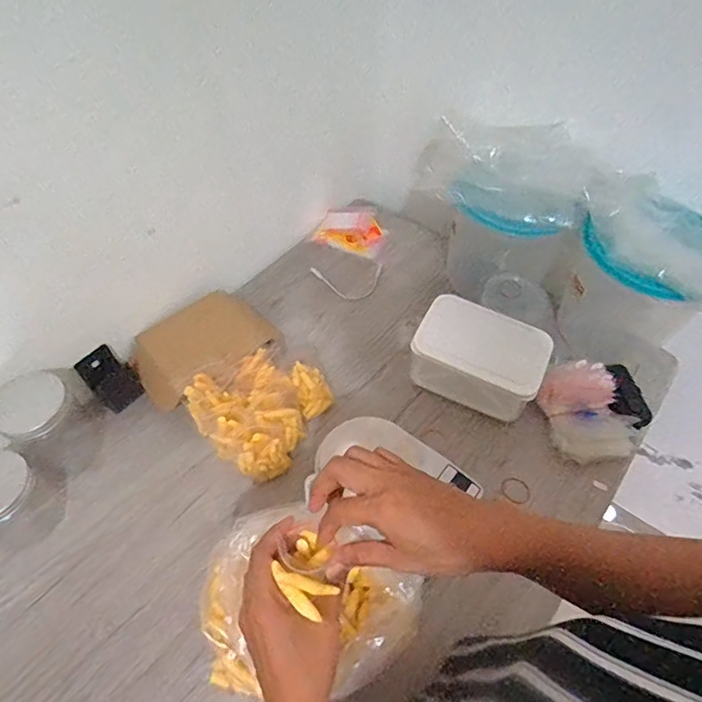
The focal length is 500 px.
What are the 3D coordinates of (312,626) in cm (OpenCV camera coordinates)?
(-2.9, 20.8, 38.1)

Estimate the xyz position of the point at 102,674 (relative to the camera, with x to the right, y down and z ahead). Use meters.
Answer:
(-0.281, 0.366, 0.570)

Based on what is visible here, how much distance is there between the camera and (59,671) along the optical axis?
57.0cm

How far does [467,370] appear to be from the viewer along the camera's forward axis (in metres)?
0.720

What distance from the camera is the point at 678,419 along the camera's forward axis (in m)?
1.073

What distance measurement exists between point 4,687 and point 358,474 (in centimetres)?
50.7

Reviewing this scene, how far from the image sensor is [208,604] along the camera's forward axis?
48.8cm

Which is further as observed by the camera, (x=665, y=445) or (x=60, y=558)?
(x=665, y=445)

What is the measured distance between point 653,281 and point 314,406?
504 millimetres

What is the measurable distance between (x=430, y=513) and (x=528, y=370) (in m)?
0.426

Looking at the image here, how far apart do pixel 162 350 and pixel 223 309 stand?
5.61 inches

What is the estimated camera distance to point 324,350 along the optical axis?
843 mm

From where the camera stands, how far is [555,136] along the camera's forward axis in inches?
30.42

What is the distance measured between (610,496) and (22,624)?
0.768 m

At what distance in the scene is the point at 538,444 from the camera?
733mm

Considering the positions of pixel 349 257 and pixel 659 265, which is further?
pixel 349 257

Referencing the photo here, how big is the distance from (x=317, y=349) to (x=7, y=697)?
1.893 feet

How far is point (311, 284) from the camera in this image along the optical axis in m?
0.939

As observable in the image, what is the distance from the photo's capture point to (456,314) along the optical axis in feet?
2.523

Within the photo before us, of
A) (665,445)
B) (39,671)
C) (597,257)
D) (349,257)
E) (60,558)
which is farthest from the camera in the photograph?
(665,445)

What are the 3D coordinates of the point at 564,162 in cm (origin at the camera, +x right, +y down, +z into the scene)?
(33.8, -30.0, 80.0)

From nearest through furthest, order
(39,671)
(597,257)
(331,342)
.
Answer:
(39,671) < (597,257) < (331,342)

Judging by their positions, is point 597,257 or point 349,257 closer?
point 597,257
